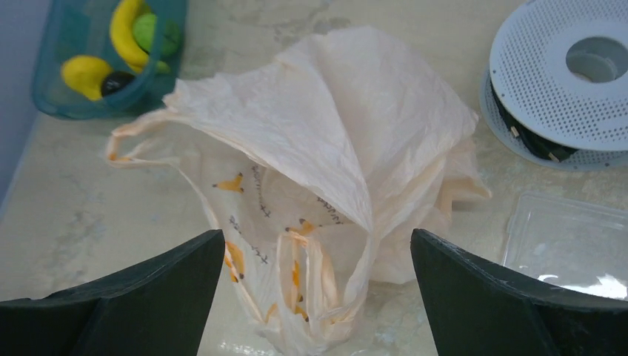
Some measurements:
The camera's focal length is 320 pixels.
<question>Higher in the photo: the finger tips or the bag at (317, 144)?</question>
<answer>the bag at (317, 144)</answer>
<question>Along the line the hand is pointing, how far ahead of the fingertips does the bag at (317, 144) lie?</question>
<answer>roughly 12.0 cm</answer>
